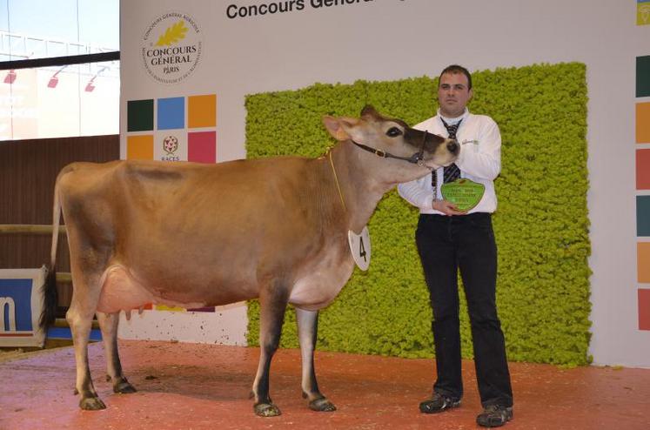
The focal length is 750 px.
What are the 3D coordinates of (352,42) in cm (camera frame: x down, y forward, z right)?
(-160, 695, 26)

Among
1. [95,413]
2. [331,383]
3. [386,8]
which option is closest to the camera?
[95,413]

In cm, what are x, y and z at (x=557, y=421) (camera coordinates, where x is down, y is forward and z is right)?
(115, 418, 129)

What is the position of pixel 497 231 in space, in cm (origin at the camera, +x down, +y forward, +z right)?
(14, 633, 146)

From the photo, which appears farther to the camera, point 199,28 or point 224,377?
point 199,28

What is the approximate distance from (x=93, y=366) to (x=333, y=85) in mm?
3251

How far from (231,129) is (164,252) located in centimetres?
298

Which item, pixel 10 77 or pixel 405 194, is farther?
pixel 10 77

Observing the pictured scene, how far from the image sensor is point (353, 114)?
268 inches

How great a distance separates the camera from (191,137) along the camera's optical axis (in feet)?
25.1

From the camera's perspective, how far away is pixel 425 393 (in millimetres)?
5008

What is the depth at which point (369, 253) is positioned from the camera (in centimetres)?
468

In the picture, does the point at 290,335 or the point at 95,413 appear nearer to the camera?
the point at 95,413

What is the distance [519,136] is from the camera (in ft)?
20.5

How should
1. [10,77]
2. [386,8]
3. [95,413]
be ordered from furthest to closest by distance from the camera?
[10,77] → [386,8] → [95,413]

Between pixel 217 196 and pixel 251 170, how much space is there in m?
0.27

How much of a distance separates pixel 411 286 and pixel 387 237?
1.59ft

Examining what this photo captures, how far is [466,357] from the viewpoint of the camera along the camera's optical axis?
6422 millimetres

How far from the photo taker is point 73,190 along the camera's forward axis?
4914mm

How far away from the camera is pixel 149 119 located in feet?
26.0

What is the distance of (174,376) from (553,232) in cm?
324

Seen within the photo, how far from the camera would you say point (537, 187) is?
617 centimetres

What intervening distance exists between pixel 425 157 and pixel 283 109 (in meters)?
3.12
